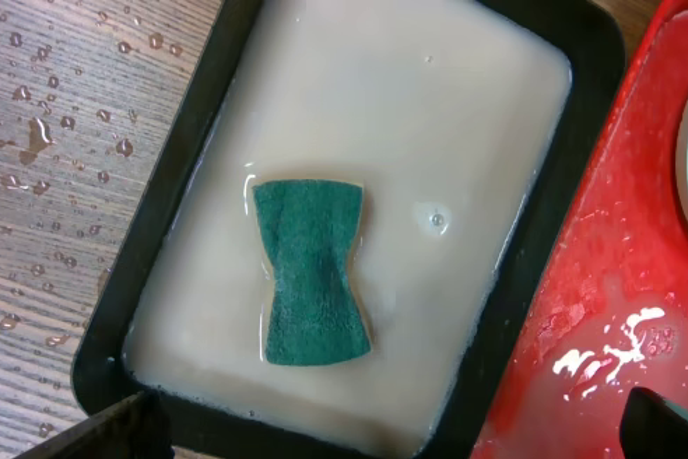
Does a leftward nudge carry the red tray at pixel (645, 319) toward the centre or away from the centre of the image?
toward the centre
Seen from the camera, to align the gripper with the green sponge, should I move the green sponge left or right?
right
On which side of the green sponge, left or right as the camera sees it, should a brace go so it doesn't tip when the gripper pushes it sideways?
left
